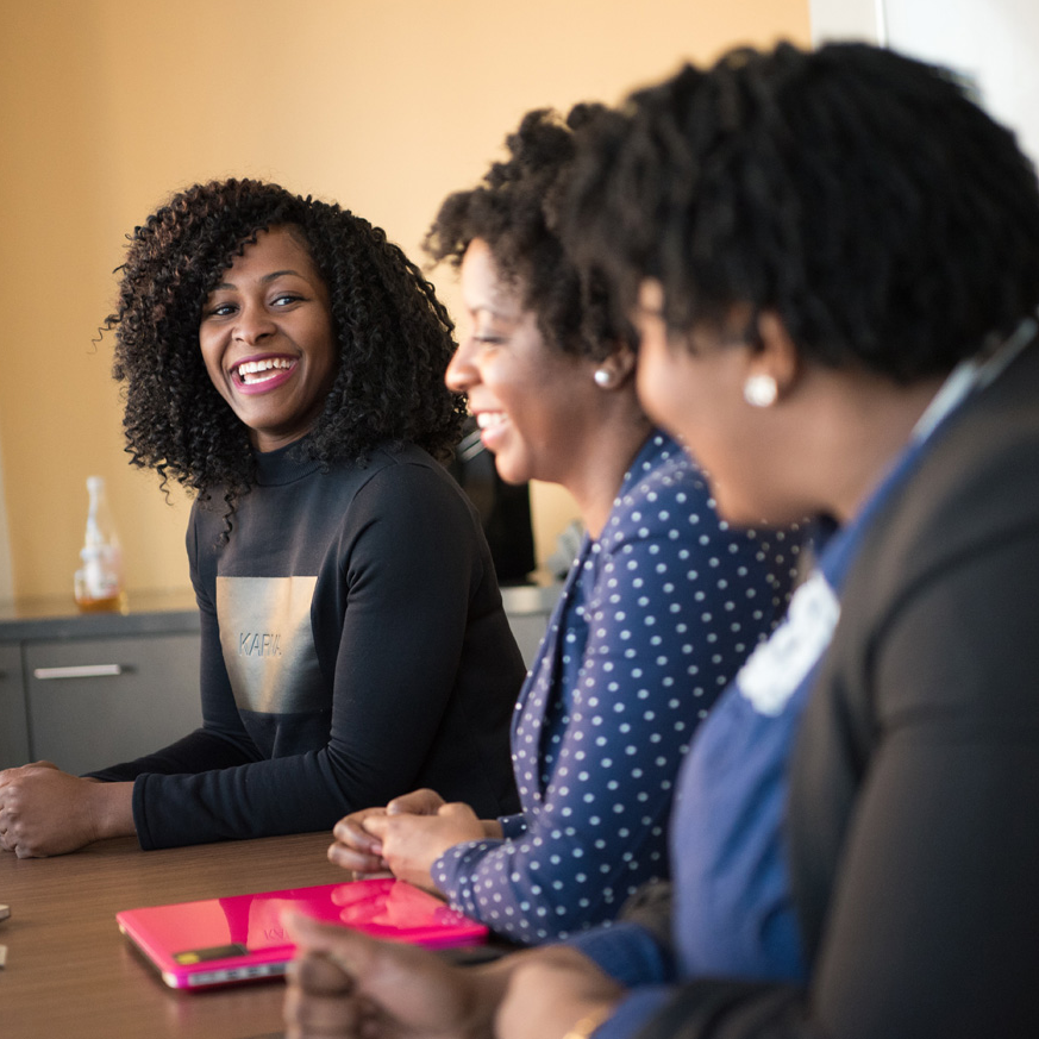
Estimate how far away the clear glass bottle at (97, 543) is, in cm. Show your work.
Edges: (98, 475), (97, 611)
True size ≈ 31.6 cm
Size in pixels = √((98 - 97)² + (611 - 475)²) = 136 px
Focal length ≈ 1360 px
Depth = focal length · true size / size in pixels = 1360 · 31.6 / 136 = 316.0 cm
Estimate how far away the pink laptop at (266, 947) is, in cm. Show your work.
Edges: (145, 956), (463, 914)
True size ≈ 24.7 cm
Size in pixels = √((463 - 145)² + (956 - 914)²) = 321 px
Depth = focal length · true size / size in pixels = 1360 · 24.7 / 321 = 104.6 cm
